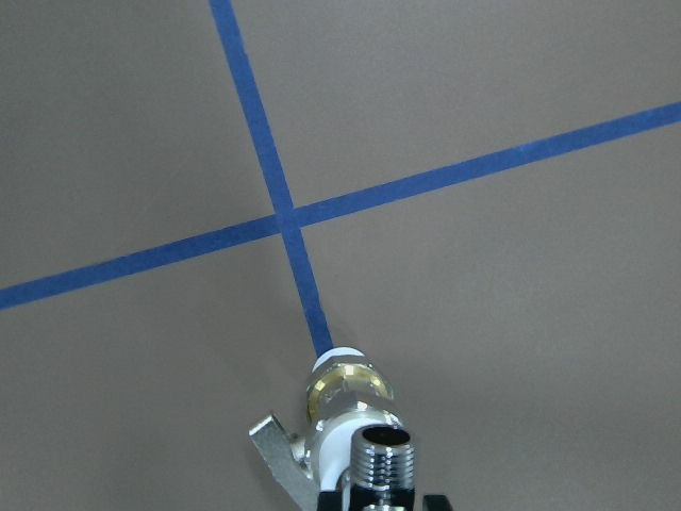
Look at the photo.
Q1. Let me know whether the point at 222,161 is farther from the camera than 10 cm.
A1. yes

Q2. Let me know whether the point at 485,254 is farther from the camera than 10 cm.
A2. yes

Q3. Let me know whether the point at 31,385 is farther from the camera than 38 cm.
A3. no

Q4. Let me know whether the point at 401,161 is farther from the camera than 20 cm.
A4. yes

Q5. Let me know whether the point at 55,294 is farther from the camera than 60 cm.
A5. no

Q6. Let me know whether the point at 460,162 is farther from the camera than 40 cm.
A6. no

